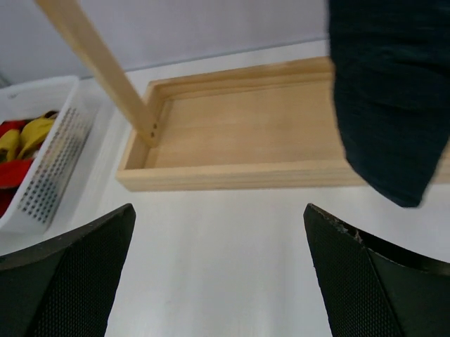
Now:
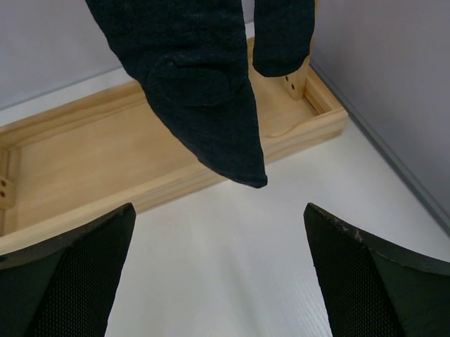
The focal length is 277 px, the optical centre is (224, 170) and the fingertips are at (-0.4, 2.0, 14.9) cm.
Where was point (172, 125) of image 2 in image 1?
[343, 117]
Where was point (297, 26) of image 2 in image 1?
out of view
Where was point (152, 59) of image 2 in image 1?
[366, 48]
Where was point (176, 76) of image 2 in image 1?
[387, 70]
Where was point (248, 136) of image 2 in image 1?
[428, 151]
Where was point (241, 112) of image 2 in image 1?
[434, 124]
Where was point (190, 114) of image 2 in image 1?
[372, 111]
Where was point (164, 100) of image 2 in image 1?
[352, 91]
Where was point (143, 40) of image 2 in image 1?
[366, 27]
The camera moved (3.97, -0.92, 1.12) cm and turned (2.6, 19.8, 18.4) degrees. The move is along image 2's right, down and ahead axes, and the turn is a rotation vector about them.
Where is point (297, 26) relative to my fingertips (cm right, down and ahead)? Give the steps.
Match in image 1: out of view, so can't triangulate
Depth ~ 30.3 cm
Right of the camera ~ 8.1 cm
Down from the camera ~ -16.1 cm
From the fingertips = (right, down, depth) - fingertips = (8.1, -16.1, 30.3) - (-0.4, 2.0, 14.9) = (8.5, -18.1, 15.4) cm
Between the fingers? no
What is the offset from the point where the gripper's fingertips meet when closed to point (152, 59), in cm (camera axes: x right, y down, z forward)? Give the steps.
Match in image 1: (366, 48)
Lens distortion: small
Corrected for the turn = (366, 48) rotated by (-2.6, -19.8, -18.4) degrees = (222, 52)
Shift in x = 222 - 152 = 70 px
Pixels from centre = 222 - 224 = -2 px
Depth = (focal length * move right - pixels from centre * move ahead) / shift = (277 * 3.97 - (-2) * 1.12) / 70 = (1099.69 - (-2.24)) / 70 = 1101.93 / 70 = 15.7 cm
Right of the camera ~ -4.2 cm
Down from the camera ~ -6.4 cm
From the fingertips = (right, down, depth) - fingertips = (-4.2, -6.4, 15.7) - (-0.4, 2.0, 14.9) = (-3.8, -8.4, 0.8) cm
Between the fingers? no
